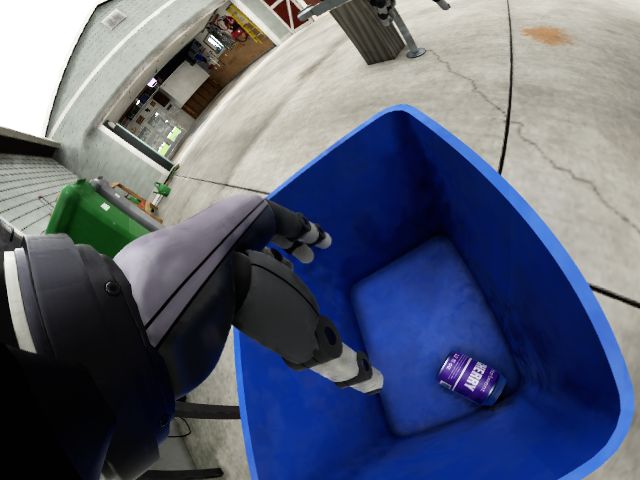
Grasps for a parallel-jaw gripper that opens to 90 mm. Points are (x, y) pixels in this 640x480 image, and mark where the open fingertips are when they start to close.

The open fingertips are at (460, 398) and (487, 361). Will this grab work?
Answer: Yes

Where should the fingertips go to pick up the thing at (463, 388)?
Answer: [[458, 400], [483, 357]]

